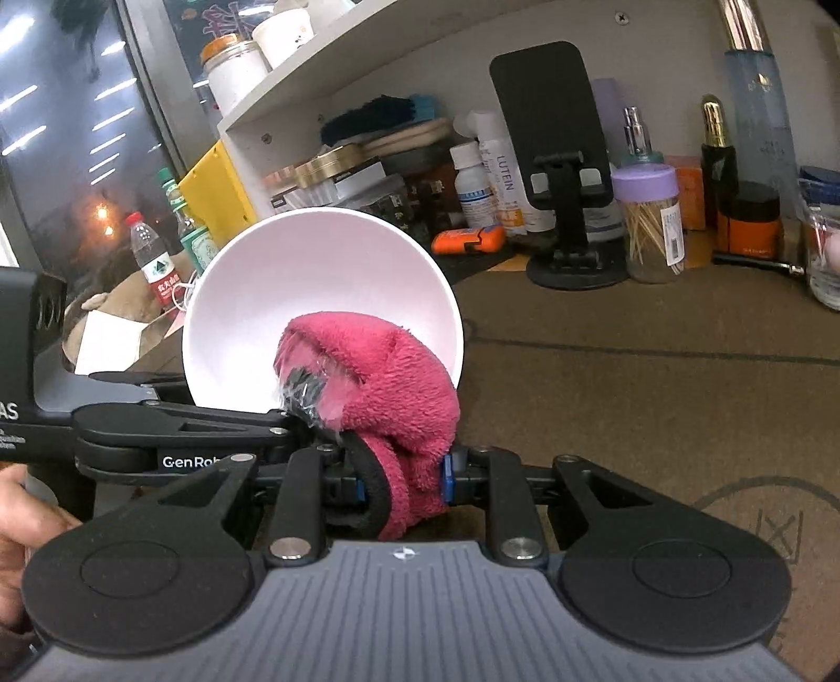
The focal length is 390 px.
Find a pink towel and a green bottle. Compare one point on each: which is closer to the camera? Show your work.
Pink towel: at (383, 387), depth ≈ 11.0 cm
Green bottle: at (197, 240), depth ≈ 51.7 cm
Depths: 11.0 < 51.7
Closer to the camera: pink towel
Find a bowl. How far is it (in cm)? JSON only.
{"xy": [302, 261], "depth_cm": 20.1}
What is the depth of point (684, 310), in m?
0.187
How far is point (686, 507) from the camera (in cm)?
5.7
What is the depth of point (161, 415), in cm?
12.9
